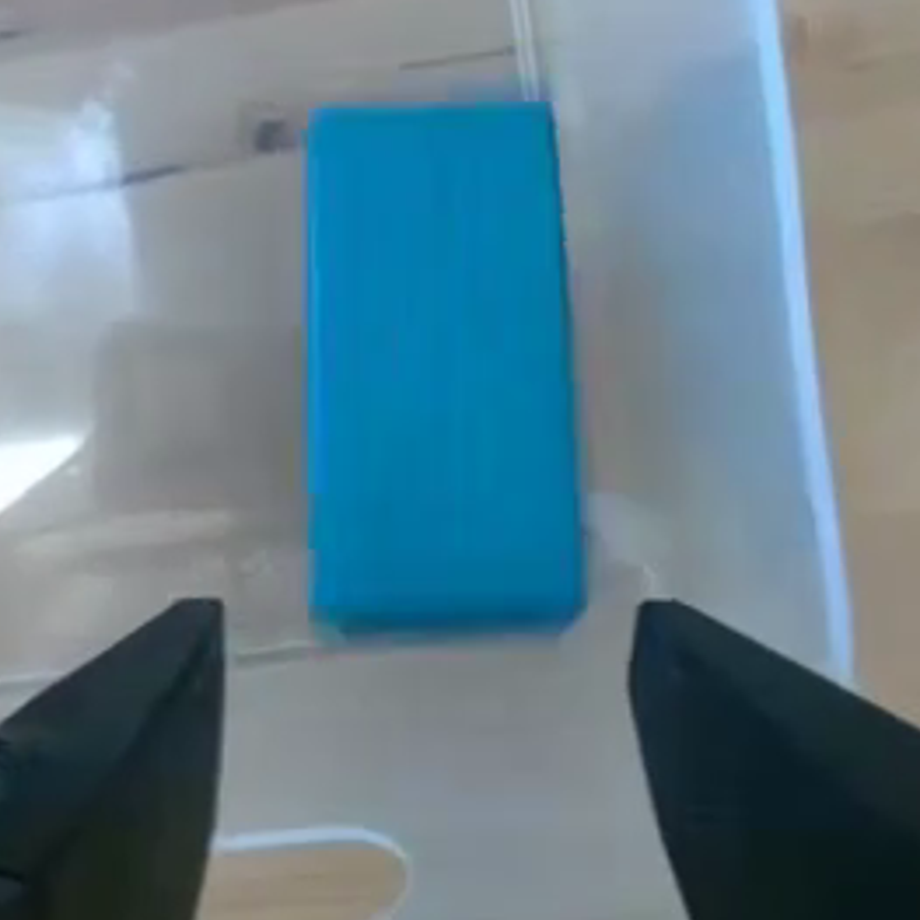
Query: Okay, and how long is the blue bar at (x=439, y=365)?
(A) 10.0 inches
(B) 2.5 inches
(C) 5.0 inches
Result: B
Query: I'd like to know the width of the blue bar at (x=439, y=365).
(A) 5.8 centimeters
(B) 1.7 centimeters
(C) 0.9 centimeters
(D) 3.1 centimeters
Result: D
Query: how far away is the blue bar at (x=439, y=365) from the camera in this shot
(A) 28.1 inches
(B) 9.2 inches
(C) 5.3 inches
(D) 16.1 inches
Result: C
